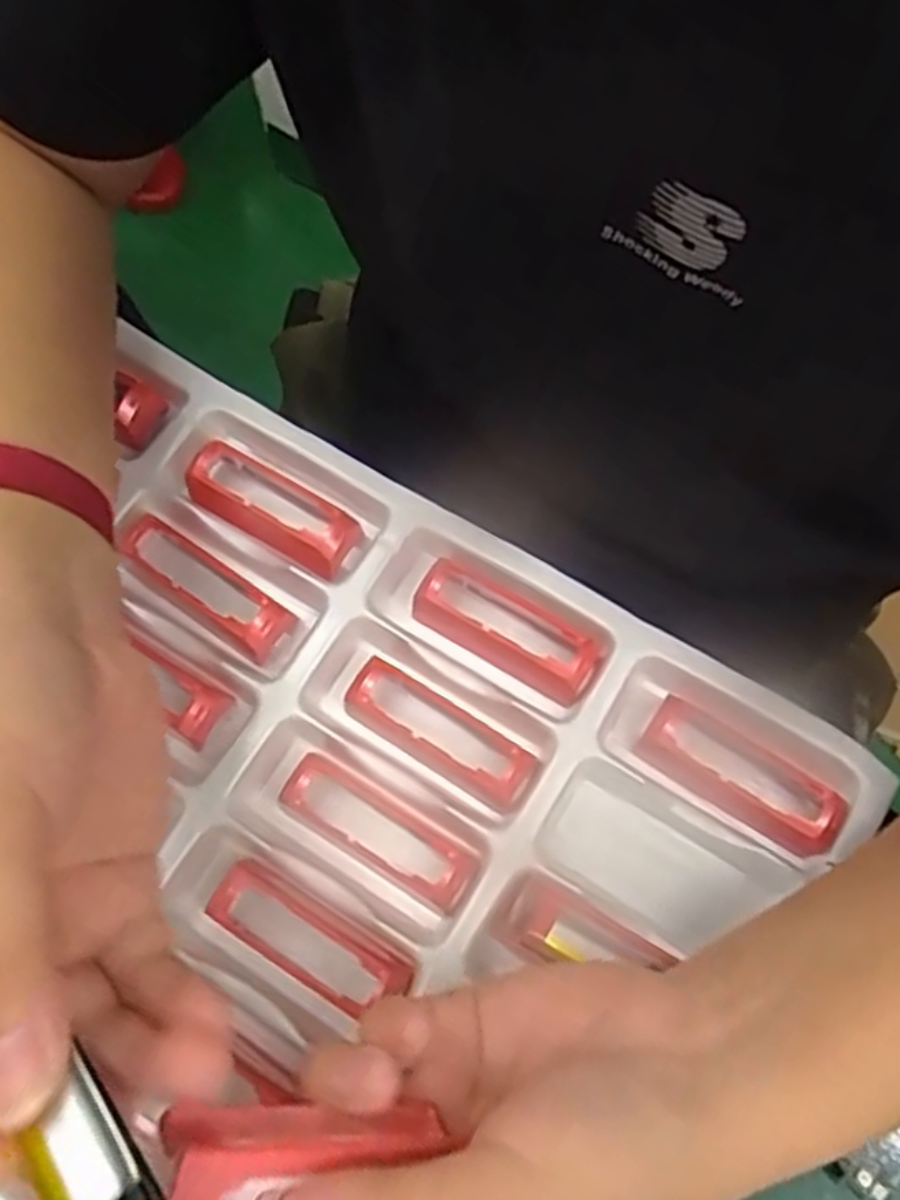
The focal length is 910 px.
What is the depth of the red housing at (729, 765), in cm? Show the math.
Endpoints: (649, 720), (838, 835)
Physical size ≈ 8.8 cm
Size in pixels = √((838 - 649)² + (835 - 720)²) = 221 px
Distance = focal length · physical size / size in pixels = 910 · 8.8 / 221 = 36.2 cm
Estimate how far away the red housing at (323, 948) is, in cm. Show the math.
Endpoints: (225, 873), (404, 992)
Physical size ≈ 8.1 cm
Size in pixels = √((404 - 225)² + (992 - 873)²) = 215 px
Distance = focal length · physical size / size in pixels = 910 · 8.1 / 215 = 34.3 cm
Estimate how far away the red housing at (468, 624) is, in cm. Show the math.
Endpoints: (423, 578), (594, 678)
Physical size ≈ 8.3 cm
Size in pixels = √((594 - 423)² + (678 - 578)²) = 198 px
Distance = focal length · physical size / size in pixels = 910 · 8.3 / 198 = 38.1 cm
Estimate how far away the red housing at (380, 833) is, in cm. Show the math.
Endpoints: (293, 770), (468, 888)
Physical size ≈ 8.1 cm
Size in pixels = √((468 - 293)² + (888 - 770)²) = 211 px
Distance = focal length · physical size / size in pixels = 910 · 8.1 / 211 = 34.9 cm
